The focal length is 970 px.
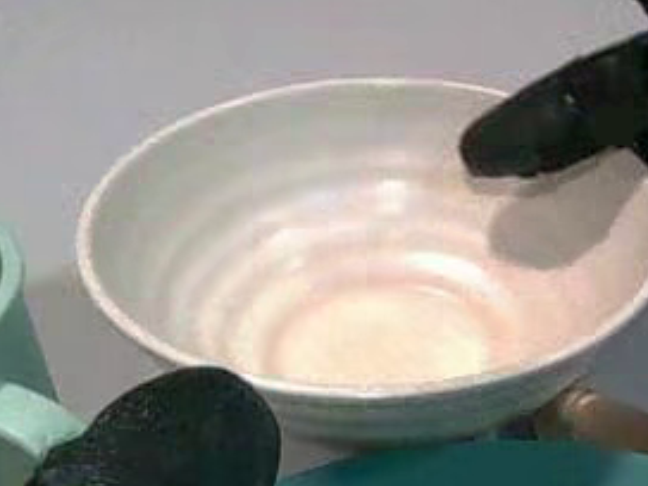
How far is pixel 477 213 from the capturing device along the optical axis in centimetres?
31.6

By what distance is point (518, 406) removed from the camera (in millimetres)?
229

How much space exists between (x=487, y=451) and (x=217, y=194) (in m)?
0.123

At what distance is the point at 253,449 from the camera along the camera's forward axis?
91 mm

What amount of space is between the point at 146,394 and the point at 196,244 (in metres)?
0.214

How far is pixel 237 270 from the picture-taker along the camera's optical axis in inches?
12.06

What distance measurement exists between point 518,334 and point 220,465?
0.711 feet

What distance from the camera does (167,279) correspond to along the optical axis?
289 mm

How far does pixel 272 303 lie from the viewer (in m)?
0.306

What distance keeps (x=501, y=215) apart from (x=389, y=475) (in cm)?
11.1

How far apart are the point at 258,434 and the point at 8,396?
14.3 centimetres

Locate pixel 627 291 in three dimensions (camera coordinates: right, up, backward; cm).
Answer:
(8.1, -1.3, -25.0)

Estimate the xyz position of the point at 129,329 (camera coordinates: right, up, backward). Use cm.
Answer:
(-4.6, -2.2, -24.4)

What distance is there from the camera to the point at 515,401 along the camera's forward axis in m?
0.227

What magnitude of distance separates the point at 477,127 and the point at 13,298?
142 mm

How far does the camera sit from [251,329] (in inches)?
11.69

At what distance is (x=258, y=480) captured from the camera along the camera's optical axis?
92 millimetres

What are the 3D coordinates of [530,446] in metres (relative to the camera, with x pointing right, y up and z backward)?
(0.051, -0.051, -0.233)
